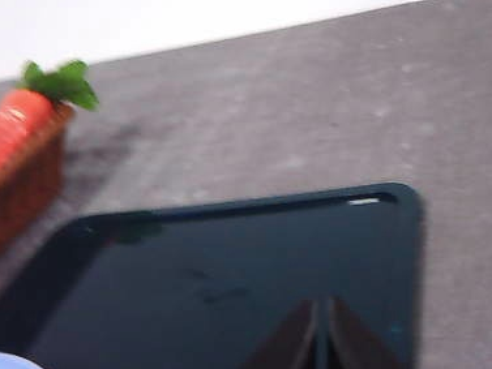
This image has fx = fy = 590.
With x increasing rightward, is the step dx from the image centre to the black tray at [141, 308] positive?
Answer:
no
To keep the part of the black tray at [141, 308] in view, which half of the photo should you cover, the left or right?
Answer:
right
